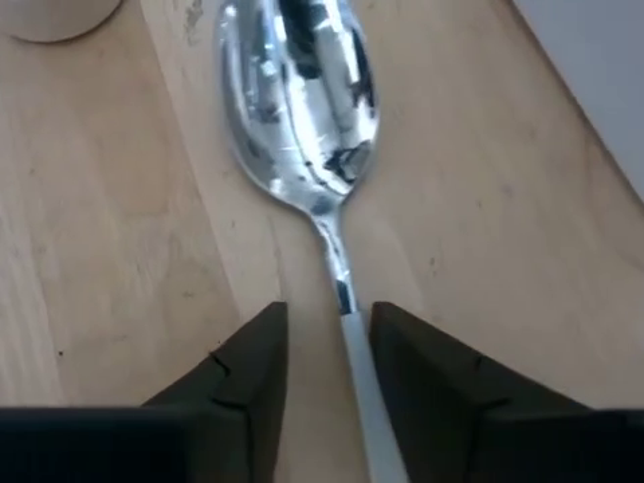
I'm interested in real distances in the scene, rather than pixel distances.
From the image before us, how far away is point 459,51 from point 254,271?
0.289 ft

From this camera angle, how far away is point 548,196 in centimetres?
12.2

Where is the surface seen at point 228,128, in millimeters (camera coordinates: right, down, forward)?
(-25, -30, 114)

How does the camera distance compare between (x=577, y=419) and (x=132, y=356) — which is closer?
(x=577, y=419)

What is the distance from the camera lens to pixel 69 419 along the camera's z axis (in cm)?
3.3

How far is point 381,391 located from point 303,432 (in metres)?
0.021

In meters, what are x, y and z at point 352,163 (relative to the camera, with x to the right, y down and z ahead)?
(0.007, -0.019, 0.108)

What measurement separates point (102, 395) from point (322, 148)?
0.264ft

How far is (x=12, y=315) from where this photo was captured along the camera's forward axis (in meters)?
0.103

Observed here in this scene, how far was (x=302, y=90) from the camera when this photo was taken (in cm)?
10.5

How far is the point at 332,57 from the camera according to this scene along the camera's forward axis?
105 mm

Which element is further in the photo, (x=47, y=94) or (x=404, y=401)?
(x=47, y=94)

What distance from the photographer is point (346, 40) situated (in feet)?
0.348

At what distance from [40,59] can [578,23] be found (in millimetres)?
150

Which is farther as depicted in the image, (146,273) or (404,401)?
(146,273)

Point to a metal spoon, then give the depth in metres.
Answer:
(305, 94), 0.105 metres

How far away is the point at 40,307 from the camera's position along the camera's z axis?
0.104 metres

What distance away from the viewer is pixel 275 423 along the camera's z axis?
0.257 feet
